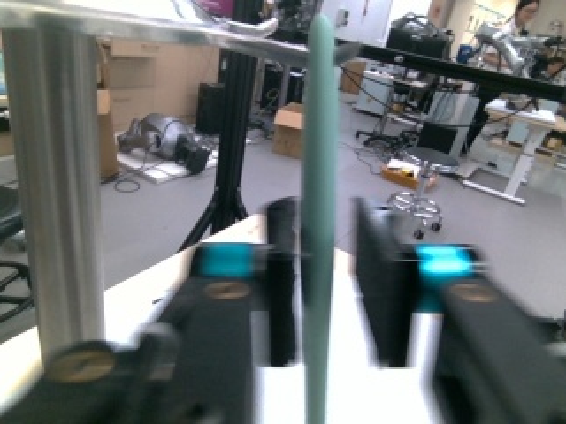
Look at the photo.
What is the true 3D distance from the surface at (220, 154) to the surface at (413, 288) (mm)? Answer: About 1464 mm apart.
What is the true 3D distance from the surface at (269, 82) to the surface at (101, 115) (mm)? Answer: About 1961 mm apart.
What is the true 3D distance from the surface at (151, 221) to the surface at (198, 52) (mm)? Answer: About 1789 mm apart.
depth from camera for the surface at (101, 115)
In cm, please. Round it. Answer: About 202 cm from the camera.
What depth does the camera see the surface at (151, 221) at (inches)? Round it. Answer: Looks like 76 in.
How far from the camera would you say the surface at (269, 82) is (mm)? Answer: I'd say 3643 mm.
